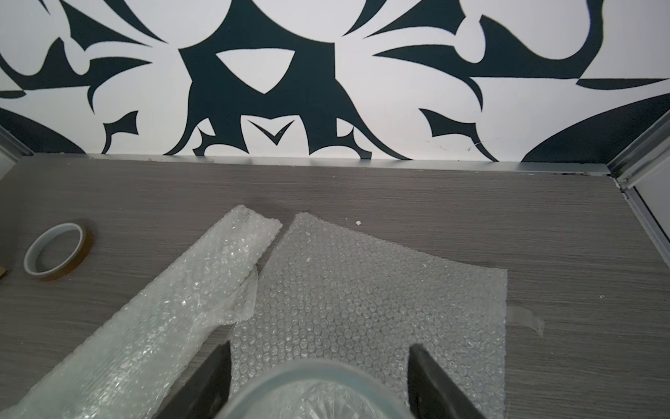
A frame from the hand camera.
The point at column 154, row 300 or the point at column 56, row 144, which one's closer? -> The point at column 154, row 300 is closer to the camera.
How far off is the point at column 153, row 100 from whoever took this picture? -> Roughly 17.1 inches.
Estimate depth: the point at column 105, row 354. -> I'd say 8.9 inches.
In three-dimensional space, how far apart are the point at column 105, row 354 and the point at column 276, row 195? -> 11.2 inches or so.
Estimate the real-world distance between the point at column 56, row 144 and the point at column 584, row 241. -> Around 38.0 inches.
